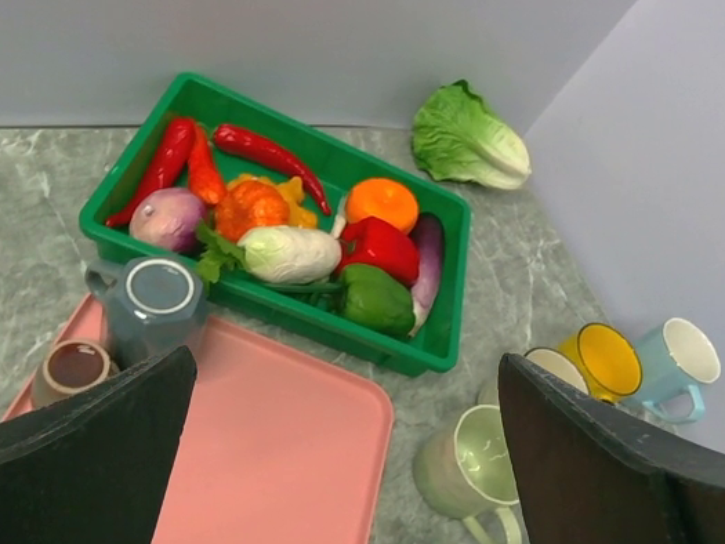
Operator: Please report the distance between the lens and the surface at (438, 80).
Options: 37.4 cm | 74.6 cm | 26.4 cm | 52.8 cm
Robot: 74.6 cm
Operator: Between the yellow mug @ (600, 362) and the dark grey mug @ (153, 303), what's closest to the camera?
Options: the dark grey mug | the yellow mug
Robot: the dark grey mug
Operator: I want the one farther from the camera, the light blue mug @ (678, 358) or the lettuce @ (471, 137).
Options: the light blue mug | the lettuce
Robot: the lettuce
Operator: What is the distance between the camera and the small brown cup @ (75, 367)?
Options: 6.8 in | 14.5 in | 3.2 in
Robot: 14.5 in
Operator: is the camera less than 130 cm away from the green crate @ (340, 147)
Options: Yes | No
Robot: Yes
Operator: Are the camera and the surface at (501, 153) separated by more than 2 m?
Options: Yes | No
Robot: No
